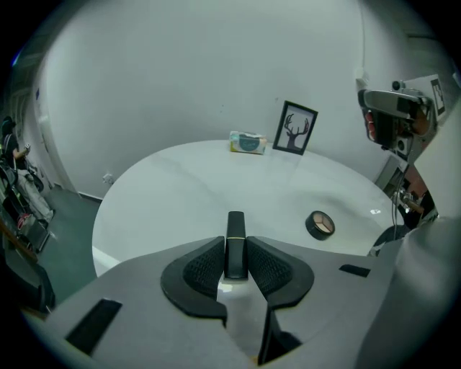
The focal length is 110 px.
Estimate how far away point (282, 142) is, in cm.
42.9
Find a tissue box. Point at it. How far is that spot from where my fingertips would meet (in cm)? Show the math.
Where the fingertips would meet: at (239, 234), depth ≈ 11.0 cm
Tissue box: at (242, 141), depth ≈ 33.6 cm
Forward = object depth − fingertip depth = 33.6 − 11.0 = 22.6 cm
Right of the fingertips ≈ 2.5 cm
Down from the fingertips ≈ -19.2 cm
Straight-line distance = √(forward² + right² + down²) = √(22.6² + 2.5² + (-19.2)²) = 29.8 cm
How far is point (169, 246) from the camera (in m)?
0.113
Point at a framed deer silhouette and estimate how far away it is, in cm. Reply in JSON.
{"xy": [297, 119], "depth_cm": 36.6}
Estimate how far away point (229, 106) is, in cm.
43.5
